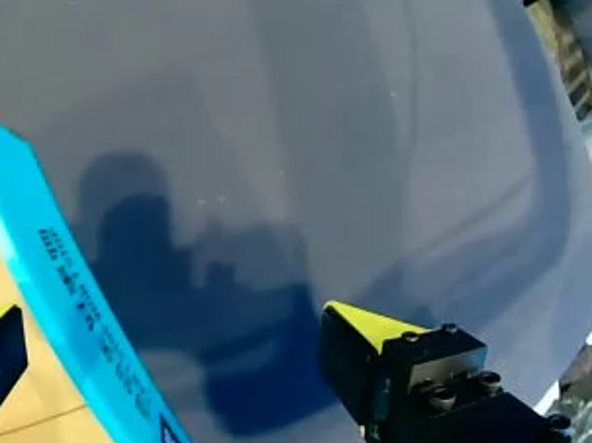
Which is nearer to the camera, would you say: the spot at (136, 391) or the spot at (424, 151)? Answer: the spot at (136, 391)
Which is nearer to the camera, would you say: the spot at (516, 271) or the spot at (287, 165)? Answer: the spot at (287, 165)
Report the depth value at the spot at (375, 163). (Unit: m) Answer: about 0.38 meters
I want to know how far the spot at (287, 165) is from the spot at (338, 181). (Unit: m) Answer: about 0.05 meters
